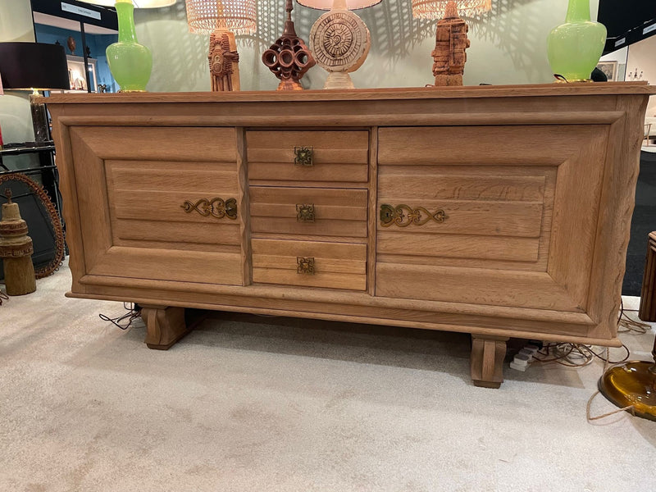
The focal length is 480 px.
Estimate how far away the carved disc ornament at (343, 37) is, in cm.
143.5
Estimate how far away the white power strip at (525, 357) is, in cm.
141.4
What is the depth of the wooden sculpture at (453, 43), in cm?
137.8
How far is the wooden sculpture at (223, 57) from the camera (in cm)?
157.5
